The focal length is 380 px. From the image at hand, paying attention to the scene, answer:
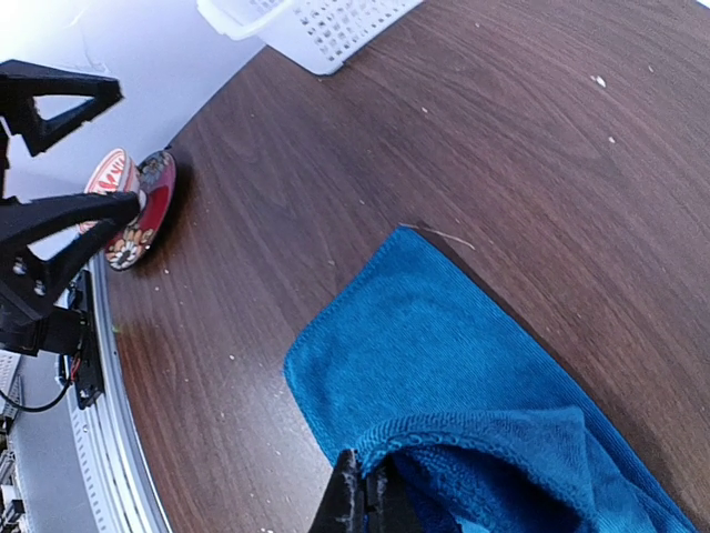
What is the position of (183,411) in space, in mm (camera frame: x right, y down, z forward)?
(-159, 132, 295)

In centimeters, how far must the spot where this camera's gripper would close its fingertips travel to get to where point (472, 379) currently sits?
12.6

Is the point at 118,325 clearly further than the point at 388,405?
Yes

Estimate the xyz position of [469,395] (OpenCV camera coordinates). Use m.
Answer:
(0.062, 0.075, 0.199)

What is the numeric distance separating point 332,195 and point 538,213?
0.155 meters

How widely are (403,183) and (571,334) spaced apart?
0.154 metres

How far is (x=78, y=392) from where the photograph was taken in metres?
0.373

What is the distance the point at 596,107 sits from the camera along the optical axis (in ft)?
0.708

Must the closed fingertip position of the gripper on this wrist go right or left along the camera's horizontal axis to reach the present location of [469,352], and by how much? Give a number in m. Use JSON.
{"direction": "right", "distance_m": 0.061}

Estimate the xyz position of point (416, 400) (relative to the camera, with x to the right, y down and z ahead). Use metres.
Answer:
(0.033, 0.081, 0.212)

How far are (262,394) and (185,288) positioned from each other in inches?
5.63

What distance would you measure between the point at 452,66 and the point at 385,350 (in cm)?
23.5

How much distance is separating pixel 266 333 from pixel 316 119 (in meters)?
0.196

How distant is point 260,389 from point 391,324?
11.5 centimetres

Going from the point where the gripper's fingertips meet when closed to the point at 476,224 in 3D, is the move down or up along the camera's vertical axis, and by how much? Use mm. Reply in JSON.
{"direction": "up", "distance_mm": 80}

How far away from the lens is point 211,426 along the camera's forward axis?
277 mm

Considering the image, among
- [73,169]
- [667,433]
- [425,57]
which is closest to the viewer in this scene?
[667,433]

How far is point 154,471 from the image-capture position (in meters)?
0.292

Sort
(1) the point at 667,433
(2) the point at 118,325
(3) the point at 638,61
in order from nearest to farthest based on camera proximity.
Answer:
(1) the point at 667,433 < (3) the point at 638,61 < (2) the point at 118,325

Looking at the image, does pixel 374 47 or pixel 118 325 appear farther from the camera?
pixel 118 325

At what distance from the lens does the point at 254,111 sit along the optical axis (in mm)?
379

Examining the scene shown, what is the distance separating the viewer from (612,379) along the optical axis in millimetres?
168

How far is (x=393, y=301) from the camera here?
23.7 cm

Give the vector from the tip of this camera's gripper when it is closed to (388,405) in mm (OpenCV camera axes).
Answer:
(16, 32, 126)

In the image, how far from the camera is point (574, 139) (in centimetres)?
21.8

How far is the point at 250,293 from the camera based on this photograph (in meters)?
0.299

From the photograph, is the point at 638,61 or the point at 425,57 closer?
the point at 638,61
